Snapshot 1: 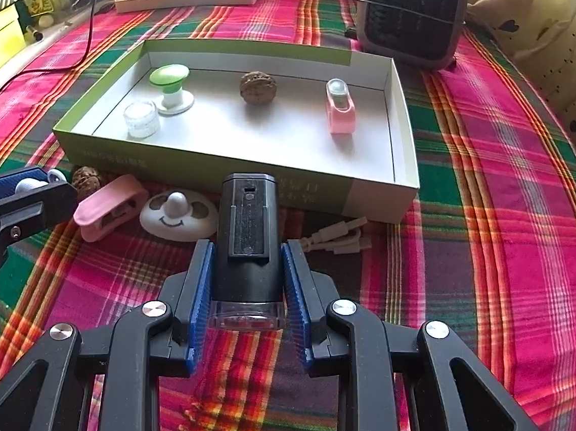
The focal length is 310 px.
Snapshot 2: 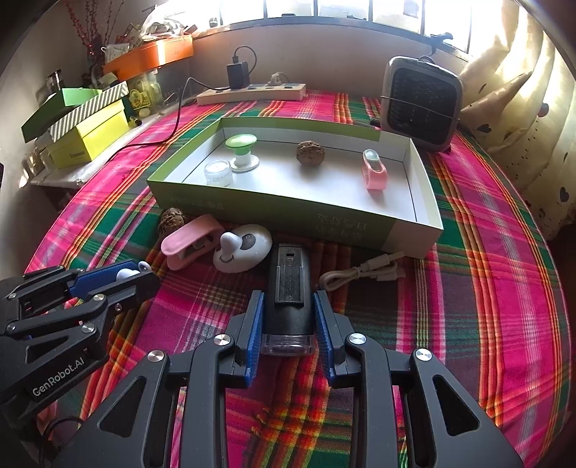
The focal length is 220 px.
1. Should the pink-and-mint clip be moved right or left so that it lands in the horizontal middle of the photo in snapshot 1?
right
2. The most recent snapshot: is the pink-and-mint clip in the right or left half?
left
